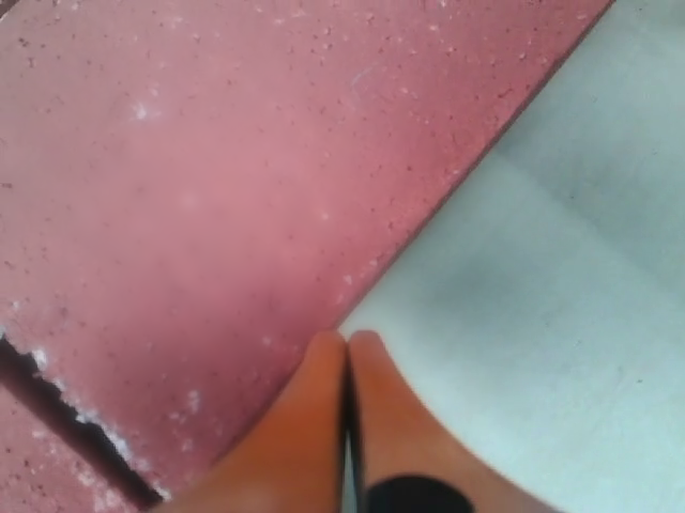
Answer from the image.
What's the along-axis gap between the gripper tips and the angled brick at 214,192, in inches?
Around 0.9 inches.
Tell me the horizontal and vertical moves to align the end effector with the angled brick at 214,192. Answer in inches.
Left by 1.3 inches and up by 1.4 inches.
